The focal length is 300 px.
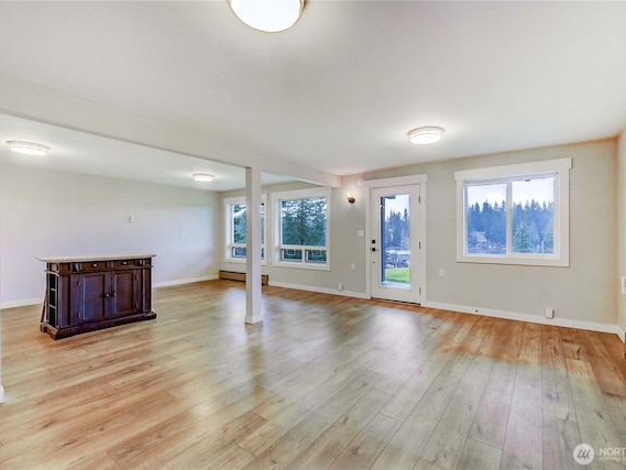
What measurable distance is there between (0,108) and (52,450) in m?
2.31

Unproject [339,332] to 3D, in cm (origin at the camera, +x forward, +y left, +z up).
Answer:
(363, -33, -121)

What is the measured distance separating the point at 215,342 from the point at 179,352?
0.38 m

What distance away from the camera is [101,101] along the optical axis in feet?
8.49

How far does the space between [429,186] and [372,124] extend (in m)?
2.14

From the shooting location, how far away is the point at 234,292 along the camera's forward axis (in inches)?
248

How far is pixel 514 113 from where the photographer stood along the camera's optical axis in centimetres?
277

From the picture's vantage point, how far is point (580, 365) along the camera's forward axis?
2.63 metres

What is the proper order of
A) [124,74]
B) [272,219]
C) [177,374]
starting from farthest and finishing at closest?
1. [272,219]
2. [177,374]
3. [124,74]

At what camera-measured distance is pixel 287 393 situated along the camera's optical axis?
227cm

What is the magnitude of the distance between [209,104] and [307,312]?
10.5ft

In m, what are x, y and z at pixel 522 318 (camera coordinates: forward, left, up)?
(4.02, -2.92, -1.17)

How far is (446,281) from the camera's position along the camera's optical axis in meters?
4.66

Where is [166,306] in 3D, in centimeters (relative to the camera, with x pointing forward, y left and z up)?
(508, 247, -121)

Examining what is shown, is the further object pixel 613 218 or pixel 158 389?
pixel 613 218

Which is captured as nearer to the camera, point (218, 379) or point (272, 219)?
point (218, 379)

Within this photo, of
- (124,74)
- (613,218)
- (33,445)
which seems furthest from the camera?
(613,218)

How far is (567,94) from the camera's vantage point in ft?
7.76

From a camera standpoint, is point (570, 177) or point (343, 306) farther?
point (343, 306)

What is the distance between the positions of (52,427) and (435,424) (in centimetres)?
242

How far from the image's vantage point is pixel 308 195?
6.37 meters

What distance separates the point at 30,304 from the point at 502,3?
733 centimetres

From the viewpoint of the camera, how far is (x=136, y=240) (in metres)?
6.69
